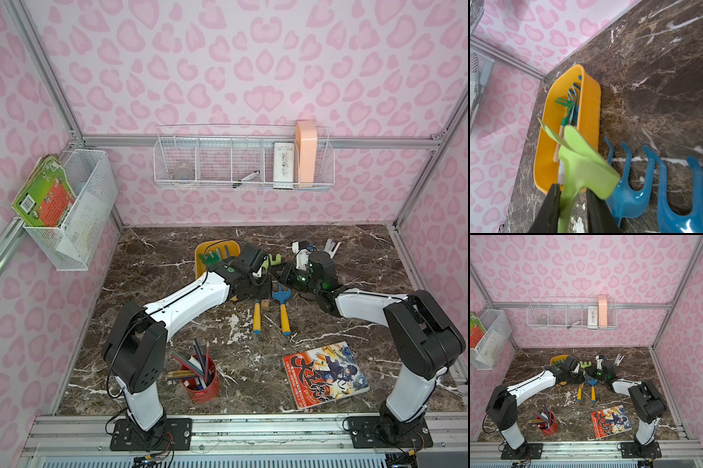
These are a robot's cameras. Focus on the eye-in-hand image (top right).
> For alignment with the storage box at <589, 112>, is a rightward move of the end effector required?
Yes.
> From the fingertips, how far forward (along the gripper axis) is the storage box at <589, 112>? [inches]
About 6.2 inches.
